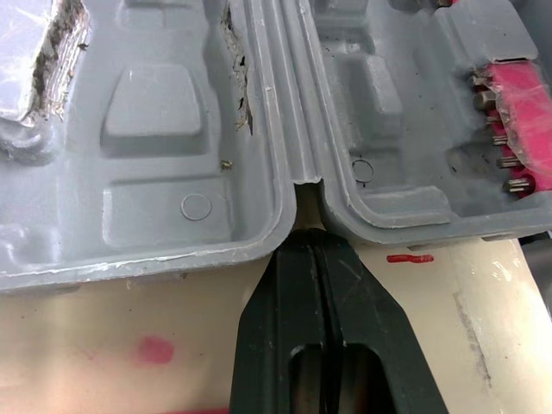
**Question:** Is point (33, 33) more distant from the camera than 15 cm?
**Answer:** No.

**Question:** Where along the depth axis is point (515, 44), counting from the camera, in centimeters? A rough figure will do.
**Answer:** Roughly 12 cm.

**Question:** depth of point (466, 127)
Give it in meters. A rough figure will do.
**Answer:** That's 0.12 m.

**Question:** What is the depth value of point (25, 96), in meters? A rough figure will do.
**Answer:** Point (25, 96) sits about 0.09 m away.

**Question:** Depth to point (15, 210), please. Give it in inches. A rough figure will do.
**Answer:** 3 in or so.

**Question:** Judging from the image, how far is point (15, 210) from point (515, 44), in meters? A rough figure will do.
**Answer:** approx 0.16 m

